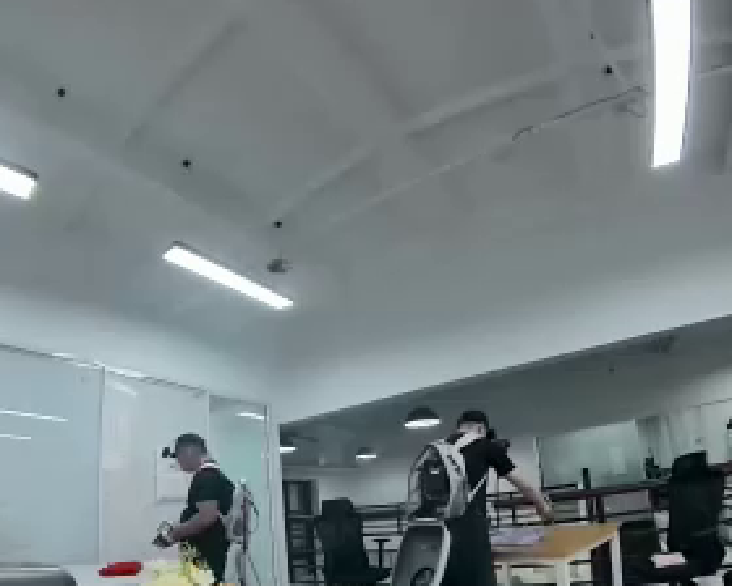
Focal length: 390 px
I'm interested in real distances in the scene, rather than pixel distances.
measured distance point (77,210) to point (367,310):
3.1 meters
distance camera to point (58,294):
3.0 meters
depth at point (657,576):
1.8 meters
estimated 3D distance, point (565,226) to point (58,294):
4.7 meters
camera-nearest of point (77,210) and point (320,48):
Point (320,48)
nearer item, point (565,226) vs point (299,388):
Point (565,226)
